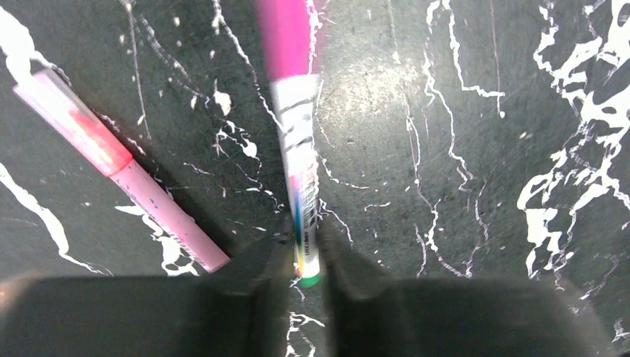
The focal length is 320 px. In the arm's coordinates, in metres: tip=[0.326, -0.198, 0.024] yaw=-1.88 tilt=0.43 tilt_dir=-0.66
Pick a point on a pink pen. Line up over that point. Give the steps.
Pink pen: pixel (44, 92)
Where the gripper would land: (304, 219)
Gap right in the image ≈ -0.087 m
Gap up in the image ≈ 0.062 m
Image right, in the arm's axes = (cos(yaw), sin(yaw)) = (cos(-1.88), sin(-1.88)) = (-0.304, -0.953)
Image up, in the arm's axes = (-sin(yaw), cos(yaw)) = (0.953, -0.304)
Move = gap right × image right + gap up × image up = -0.087 × (-0.304, -0.953) + 0.062 × (0.953, -0.304) = (0.086, 0.064) m
Goal = tip + move = (0.326, -0.198) + (0.086, 0.064) = (0.412, -0.134) m
Distance to move = √(0.086² + 0.064²) = 0.107 m
Lined up already (within 0.02 m)? 0.107 ≥ 0.02, so no
